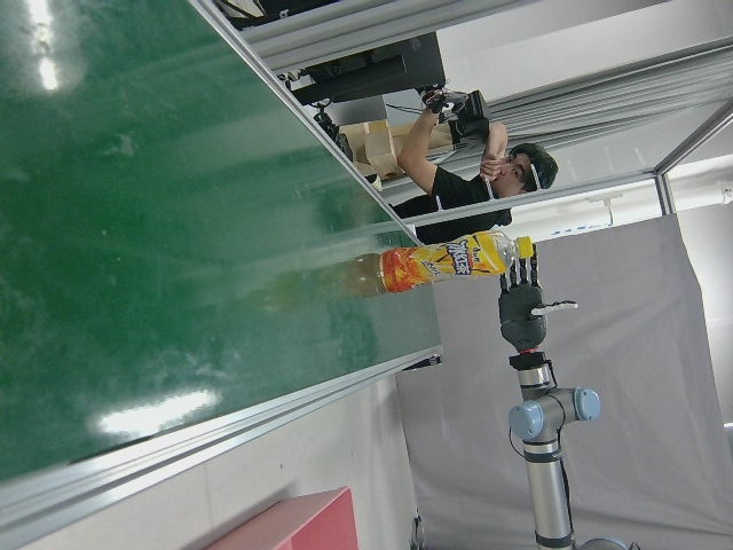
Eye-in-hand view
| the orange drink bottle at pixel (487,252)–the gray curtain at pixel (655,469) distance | 43.3 inches |
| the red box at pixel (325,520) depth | 29.6 inches |
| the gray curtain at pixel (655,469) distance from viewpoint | 58.9 inches |
